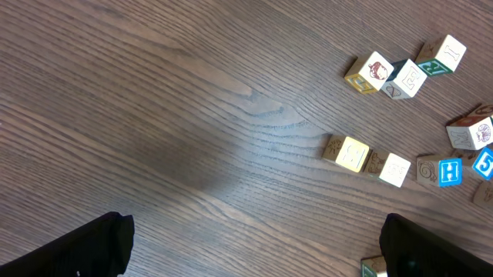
Prompt: Would you need to slide right to line up with the blue-edged cube near (x=439, y=172)?
Response: Yep

Prompt: fingertips to the blue-edged cube near (x=439, y=172), forward component along the gripper's pointing direction only? Tell me briefly.
Response: Approximately 16.8 cm.

Prompt: Is the yellow cube near (x=347, y=152) left or right of the robot hand? Tell me briefly.
Response: I'd say right.

Prompt: Ignoring left-right and up-down, how far ahead of the fingers along the approach axis is the yellow cube near (x=347, y=152)? Tell me briefly.
Response: 15.8 cm from the fingertips.

